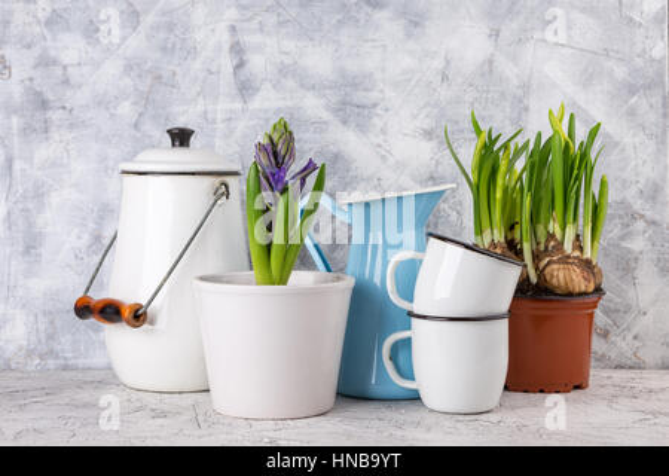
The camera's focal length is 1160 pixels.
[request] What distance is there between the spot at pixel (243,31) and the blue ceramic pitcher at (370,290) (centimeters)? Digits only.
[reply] 32.1
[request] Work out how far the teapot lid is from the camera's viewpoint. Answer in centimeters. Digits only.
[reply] 106.6
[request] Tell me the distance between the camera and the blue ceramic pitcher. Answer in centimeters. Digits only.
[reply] 104.6
